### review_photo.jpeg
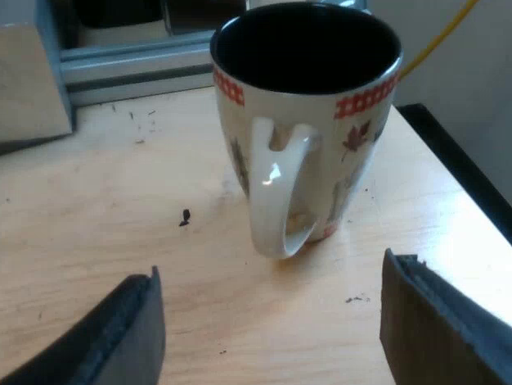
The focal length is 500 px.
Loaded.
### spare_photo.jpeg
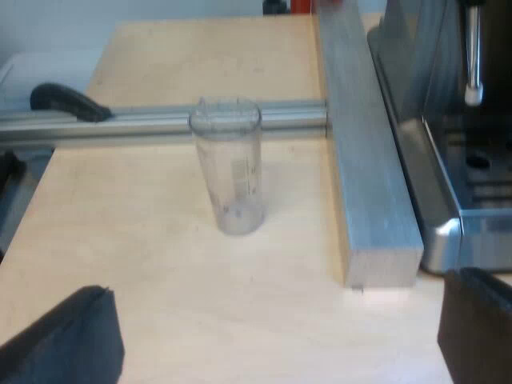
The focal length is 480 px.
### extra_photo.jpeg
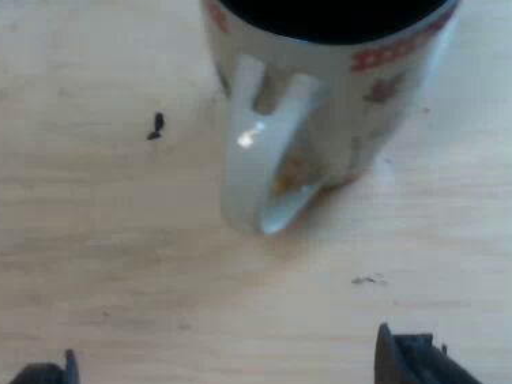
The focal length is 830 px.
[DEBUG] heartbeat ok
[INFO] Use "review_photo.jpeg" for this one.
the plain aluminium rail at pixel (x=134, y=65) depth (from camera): 35.5 cm
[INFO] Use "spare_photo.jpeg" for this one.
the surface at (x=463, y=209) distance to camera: 33.2 cm
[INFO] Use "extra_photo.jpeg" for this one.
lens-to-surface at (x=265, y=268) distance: 30.1 cm
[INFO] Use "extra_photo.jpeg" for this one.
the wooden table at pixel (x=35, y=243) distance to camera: 31.0 cm
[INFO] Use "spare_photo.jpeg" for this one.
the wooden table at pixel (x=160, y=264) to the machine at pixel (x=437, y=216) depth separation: 5.5 cm
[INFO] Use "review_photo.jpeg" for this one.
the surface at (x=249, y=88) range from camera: 19.2 cm
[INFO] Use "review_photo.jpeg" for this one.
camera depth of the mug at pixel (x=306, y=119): 19.2 cm
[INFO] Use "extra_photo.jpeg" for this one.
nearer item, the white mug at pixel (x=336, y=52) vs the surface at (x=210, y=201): the white mug at pixel (x=336, y=52)
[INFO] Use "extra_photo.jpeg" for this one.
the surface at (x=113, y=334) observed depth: 29.0 cm
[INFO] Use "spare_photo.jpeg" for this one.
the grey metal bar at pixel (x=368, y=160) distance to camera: 38.2 cm
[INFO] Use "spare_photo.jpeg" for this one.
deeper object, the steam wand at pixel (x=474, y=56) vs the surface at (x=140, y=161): the surface at (x=140, y=161)
